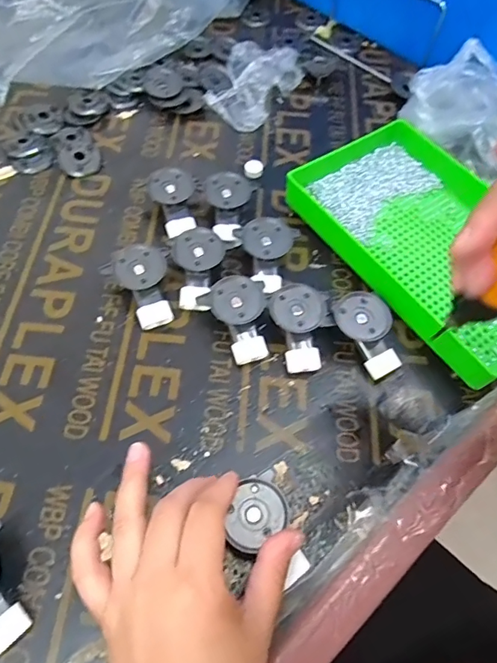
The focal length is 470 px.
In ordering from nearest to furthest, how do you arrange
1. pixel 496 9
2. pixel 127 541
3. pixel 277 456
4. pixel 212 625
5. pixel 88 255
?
pixel 212 625
pixel 127 541
pixel 277 456
pixel 88 255
pixel 496 9

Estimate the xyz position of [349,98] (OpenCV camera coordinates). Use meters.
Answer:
(0.117, -0.272, 0.545)

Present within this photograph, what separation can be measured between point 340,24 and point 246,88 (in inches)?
8.08

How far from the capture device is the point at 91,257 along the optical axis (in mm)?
417

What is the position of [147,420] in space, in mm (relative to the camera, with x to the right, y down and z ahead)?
(-75, 65, 344)

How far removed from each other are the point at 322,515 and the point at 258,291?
17.3 centimetres

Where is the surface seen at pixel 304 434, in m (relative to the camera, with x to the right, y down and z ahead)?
(0.041, 0.076, 0.345)

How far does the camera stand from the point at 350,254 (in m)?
0.400

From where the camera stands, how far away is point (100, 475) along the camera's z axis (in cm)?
32.4

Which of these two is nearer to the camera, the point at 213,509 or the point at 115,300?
the point at 213,509

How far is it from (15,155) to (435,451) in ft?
1.545

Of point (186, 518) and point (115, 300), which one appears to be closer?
point (186, 518)

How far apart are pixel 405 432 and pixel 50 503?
253mm

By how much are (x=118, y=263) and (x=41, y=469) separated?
16.5 centimetres

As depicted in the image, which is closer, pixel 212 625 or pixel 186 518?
pixel 212 625

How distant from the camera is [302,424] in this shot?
0.348 meters

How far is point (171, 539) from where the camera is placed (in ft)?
0.814

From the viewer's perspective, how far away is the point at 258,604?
0.813ft

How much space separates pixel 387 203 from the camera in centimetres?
44.4

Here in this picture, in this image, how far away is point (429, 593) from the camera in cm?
49.5

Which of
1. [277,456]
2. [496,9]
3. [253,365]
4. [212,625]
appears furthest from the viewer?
[496,9]

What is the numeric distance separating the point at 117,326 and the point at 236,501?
0.569ft

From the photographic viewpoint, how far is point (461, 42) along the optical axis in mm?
523
